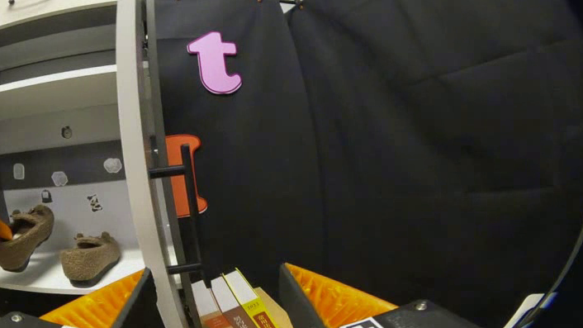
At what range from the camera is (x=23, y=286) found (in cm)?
25.4

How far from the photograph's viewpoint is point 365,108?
3.275 ft

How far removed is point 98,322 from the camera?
0.071 meters

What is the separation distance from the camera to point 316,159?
1.149 metres

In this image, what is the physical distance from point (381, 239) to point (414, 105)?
0.559 metres

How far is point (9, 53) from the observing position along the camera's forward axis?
1.094 feet

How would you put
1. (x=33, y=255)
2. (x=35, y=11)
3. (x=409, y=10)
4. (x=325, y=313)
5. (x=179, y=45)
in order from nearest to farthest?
1. (x=325, y=313)
2. (x=35, y=11)
3. (x=33, y=255)
4. (x=409, y=10)
5. (x=179, y=45)

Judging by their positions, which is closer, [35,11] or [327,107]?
[35,11]

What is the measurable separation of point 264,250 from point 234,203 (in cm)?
26.2

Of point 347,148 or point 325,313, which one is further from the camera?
point 347,148

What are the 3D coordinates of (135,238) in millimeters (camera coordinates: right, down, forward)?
(-436, 261, 646)

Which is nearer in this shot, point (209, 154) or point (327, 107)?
point (209, 154)

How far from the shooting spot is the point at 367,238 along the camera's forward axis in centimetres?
100.2

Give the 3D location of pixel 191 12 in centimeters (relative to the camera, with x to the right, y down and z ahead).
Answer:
(-39.9, -77.7, 94.4)

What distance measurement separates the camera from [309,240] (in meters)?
1.112

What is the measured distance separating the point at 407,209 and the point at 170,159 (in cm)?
87.8

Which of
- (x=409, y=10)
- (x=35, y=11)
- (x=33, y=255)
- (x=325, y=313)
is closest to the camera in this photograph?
(x=325, y=313)

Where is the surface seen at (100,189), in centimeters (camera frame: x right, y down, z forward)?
(-53.0, 9.5, 60.0)

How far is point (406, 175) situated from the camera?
35.00 inches

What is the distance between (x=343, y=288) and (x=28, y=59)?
939 mm

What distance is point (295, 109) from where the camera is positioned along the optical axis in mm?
1119

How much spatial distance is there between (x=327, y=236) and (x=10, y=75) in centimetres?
143.6

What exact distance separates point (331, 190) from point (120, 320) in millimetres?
1081
